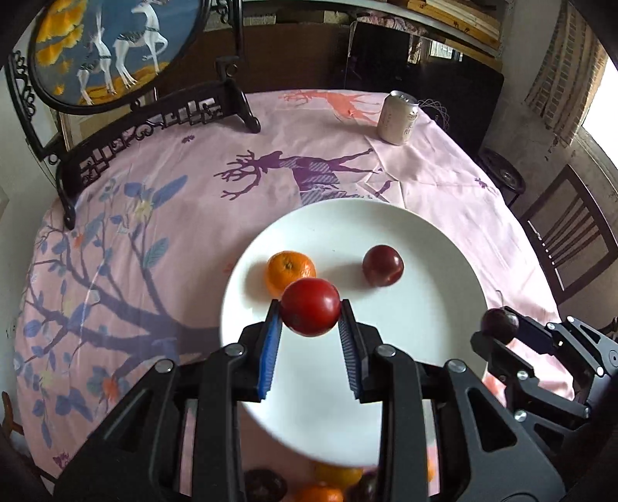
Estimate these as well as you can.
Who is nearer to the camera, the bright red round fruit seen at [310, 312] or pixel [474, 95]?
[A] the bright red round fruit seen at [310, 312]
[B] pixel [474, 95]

A

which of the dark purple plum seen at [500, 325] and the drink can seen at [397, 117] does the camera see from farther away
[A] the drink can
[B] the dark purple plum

A

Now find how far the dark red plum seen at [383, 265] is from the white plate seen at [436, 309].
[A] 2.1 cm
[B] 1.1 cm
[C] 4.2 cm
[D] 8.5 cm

D

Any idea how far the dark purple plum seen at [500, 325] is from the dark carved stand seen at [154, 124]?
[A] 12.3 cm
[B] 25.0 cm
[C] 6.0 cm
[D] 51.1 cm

D

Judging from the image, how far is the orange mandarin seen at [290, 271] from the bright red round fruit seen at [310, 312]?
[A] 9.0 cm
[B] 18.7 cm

A

